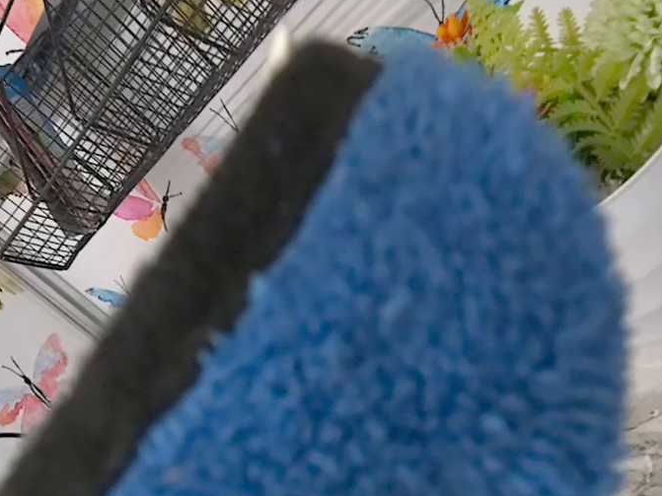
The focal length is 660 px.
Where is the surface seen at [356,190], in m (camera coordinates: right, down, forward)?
(0.002, -0.004, 0.051)

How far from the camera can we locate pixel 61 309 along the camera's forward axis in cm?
92.4

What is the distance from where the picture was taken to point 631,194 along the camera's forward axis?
0.318 m

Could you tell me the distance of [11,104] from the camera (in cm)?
56.2

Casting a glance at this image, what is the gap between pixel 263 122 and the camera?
0.179 ft

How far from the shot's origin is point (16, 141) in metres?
0.555

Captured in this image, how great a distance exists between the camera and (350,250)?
0.050 metres

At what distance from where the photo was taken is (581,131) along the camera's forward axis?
35.0cm

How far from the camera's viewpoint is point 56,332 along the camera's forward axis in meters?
0.918

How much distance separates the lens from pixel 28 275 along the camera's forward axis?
2.950 ft
